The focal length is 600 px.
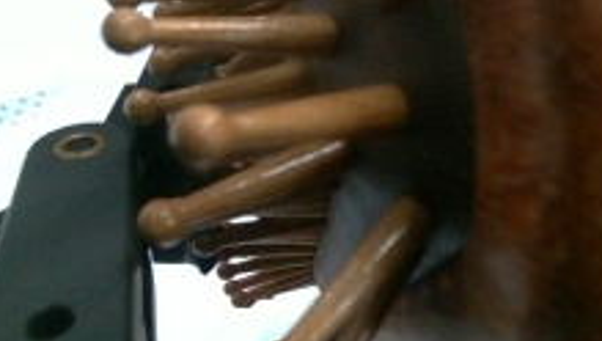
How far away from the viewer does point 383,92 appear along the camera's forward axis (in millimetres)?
68

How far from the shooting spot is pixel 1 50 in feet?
1.088

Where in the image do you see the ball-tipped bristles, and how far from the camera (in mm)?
[246,31], 75 mm

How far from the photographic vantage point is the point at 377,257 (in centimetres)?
6.7

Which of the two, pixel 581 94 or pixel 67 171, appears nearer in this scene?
pixel 581 94

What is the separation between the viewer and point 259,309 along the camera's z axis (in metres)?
0.334

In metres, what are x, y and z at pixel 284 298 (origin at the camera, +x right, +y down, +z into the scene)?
(-0.009, 0.071, 0.345)

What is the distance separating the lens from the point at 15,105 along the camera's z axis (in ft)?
1.047

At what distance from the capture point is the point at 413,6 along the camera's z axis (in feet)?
0.208

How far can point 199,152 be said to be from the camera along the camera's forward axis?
6.3 centimetres

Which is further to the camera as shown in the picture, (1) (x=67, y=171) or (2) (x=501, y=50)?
(1) (x=67, y=171)

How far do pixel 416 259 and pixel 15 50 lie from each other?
33.0 cm

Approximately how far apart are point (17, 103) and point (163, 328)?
144 mm

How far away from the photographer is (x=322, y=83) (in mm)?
81

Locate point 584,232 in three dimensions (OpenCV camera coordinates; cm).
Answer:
(2.3, 0.5, 5.0)
